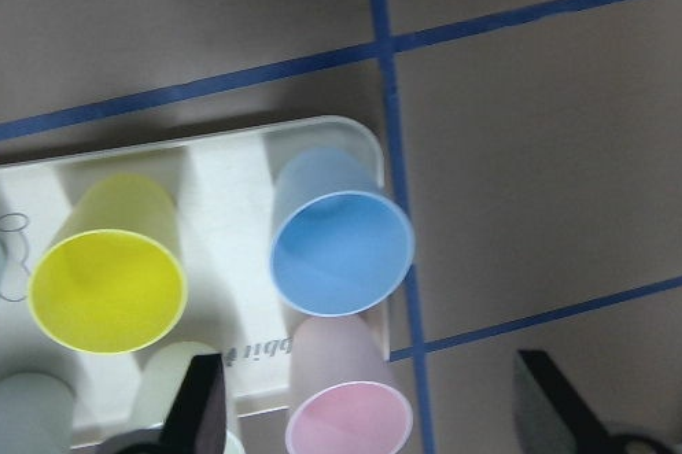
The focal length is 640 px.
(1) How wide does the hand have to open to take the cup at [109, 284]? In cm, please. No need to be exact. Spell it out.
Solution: Seven centimetres.
